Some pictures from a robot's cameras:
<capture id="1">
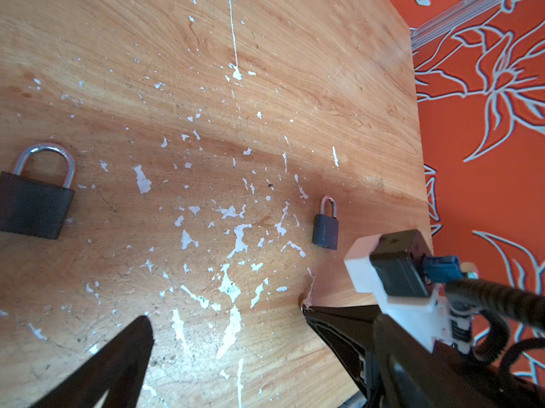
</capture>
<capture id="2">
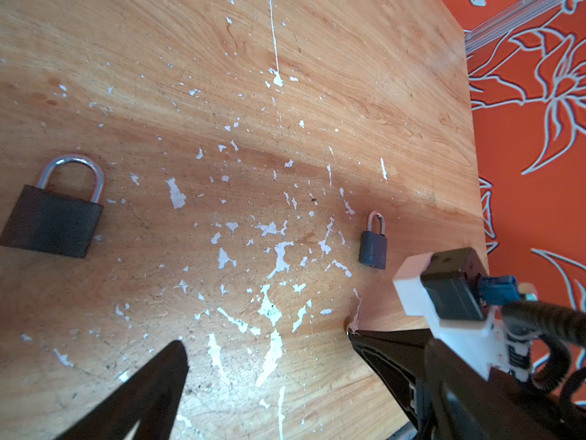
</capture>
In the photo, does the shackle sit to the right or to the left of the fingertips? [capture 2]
left
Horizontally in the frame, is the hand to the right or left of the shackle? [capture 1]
right
